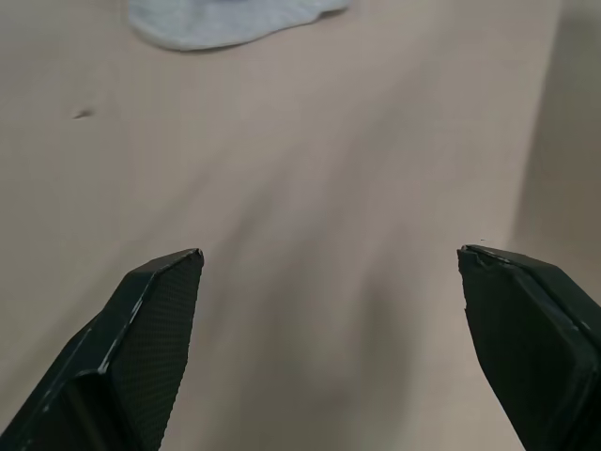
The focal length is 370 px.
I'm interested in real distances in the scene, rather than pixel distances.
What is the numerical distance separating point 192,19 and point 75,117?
0.364 ft

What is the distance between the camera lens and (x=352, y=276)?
0.167 meters

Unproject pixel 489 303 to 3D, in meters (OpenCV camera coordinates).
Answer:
(0.043, 0.017, 0.081)

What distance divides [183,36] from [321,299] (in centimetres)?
20.0

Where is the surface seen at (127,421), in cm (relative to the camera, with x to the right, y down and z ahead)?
(-2.8, 3.2, 6.0)

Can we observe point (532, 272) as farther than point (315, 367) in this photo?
No

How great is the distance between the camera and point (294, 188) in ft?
0.652

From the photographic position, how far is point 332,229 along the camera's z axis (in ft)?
0.603

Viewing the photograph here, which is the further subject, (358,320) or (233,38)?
(233,38)

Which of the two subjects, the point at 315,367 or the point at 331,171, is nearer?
the point at 315,367

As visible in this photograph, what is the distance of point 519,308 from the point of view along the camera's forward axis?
0.070 meters

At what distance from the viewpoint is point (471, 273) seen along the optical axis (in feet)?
0.299

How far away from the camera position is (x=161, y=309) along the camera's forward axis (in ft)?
0.240

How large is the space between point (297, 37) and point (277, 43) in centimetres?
1.8

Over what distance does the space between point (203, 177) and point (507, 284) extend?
0.514 feet

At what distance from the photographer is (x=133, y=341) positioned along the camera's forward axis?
0.205 feet

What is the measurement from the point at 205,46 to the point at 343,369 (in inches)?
8.68

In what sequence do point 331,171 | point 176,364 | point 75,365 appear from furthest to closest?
point 331,171 > point 176,364 > point 75,365

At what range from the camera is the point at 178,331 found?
83 mm

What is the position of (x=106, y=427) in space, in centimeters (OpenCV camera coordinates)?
(-3.0, 3.3, 5.9)

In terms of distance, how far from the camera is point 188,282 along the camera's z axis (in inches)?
3.60

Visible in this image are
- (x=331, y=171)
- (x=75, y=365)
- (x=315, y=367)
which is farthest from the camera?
(x=331, y=171)

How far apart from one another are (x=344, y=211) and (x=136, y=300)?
0.451ft
